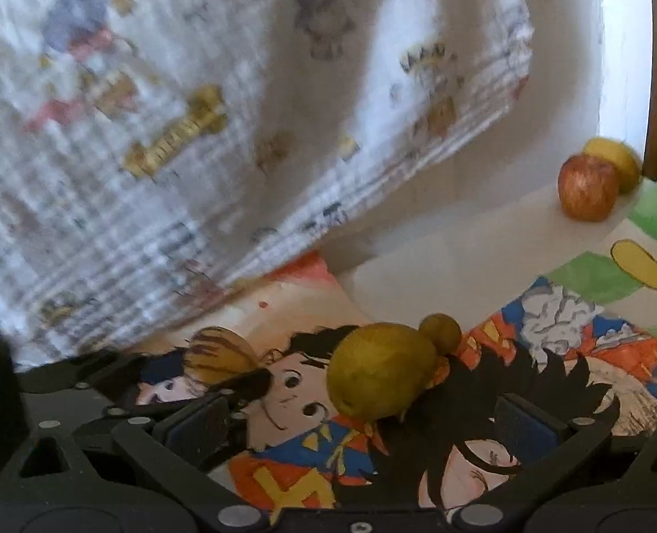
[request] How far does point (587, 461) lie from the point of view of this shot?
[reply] 6.2 cm
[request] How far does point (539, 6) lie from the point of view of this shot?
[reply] 29.2 cm
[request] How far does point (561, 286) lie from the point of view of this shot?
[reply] 27.3 cm
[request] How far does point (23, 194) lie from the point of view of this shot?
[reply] 19.7 cm
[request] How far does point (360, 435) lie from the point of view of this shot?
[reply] 22.8 cm
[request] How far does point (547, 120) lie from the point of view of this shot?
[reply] 36.1 cm
